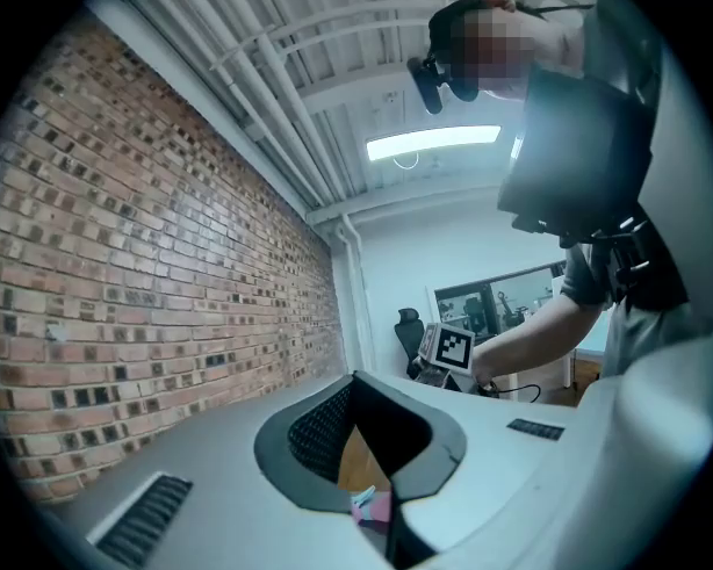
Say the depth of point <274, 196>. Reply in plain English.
Maybe 4 feet.
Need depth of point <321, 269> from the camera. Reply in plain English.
Depth: 7 feet.
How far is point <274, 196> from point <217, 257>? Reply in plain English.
Around 3 feet.
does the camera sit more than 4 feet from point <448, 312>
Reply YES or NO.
YES
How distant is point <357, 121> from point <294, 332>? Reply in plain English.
Straight line: 7 feet.
